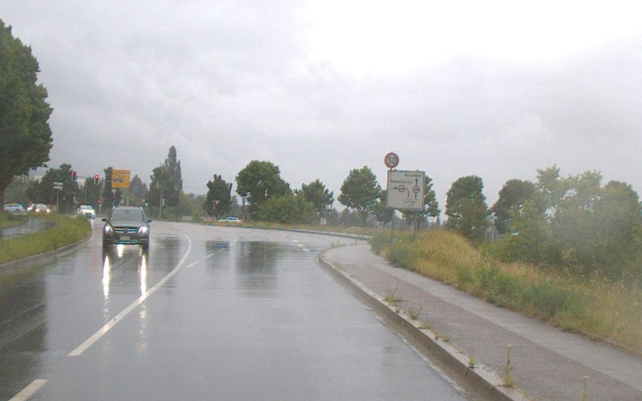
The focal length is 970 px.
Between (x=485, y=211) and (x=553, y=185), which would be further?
(x=485, y=211)

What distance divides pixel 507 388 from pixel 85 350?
4.93 m

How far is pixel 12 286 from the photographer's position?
2521 centimetres

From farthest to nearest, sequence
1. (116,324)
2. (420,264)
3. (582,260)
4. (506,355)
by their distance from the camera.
(582,260)
(420,264)
(116,324)
(506,355)

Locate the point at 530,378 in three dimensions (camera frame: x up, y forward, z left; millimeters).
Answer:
(-1488, 8548, -1829)

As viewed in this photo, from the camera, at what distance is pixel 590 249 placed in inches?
1061

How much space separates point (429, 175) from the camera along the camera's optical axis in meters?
39.2

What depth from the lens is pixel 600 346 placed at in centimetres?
1096

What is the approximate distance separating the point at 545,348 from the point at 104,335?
17.7 ft

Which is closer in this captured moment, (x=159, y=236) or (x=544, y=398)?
(x=544, y=398)

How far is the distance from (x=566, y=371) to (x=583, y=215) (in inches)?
741

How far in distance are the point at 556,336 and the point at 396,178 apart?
27.7 m

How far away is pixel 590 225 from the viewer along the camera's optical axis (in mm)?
27212

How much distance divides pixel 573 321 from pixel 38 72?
188 ft

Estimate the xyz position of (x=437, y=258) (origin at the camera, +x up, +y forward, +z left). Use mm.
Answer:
(-1611, 28271, -3372)

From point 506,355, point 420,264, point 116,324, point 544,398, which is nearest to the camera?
point 544,398

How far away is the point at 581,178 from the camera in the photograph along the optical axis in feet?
94.3

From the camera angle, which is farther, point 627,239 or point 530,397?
point 627,239

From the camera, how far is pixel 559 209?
96.6 ft

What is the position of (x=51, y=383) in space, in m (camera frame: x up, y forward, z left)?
(-1.58, 8.66, 2.44)

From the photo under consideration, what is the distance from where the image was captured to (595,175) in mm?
28300

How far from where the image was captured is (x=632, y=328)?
36.8 feet

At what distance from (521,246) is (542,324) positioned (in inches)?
573
